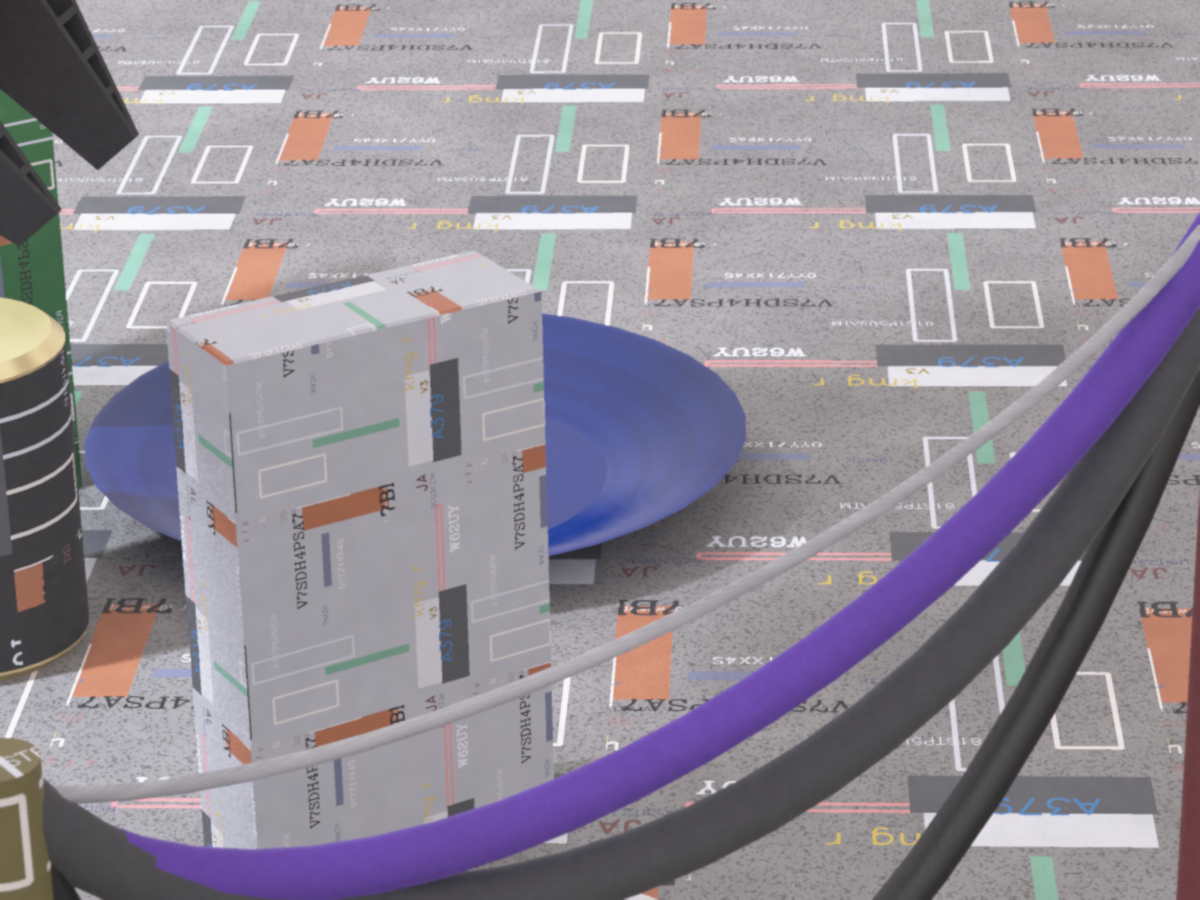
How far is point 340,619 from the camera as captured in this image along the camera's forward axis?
988mm

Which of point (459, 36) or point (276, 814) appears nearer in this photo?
point (276, 814)

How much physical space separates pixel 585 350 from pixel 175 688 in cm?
27.5

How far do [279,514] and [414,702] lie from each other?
8.0cm

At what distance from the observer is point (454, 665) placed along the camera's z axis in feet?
3.328

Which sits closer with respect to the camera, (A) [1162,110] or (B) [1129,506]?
(B) [1129,506]

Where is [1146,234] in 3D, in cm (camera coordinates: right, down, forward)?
(23.4, -9.2, 150.3)

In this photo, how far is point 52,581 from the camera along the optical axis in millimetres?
1140

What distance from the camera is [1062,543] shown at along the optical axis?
0.704 metres

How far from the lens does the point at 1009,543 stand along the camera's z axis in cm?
122.6

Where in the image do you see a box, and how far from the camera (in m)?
(365, 545), 0.983 m

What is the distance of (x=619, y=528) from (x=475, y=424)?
0.701ft

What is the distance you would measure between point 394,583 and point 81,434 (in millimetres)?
364

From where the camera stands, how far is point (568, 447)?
51.11 inches

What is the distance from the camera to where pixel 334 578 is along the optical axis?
0.982 meters

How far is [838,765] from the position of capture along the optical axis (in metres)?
0.684

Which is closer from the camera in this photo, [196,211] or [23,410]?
[23,410]

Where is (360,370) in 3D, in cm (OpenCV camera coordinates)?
(-6.6, -2.2, 96.3)
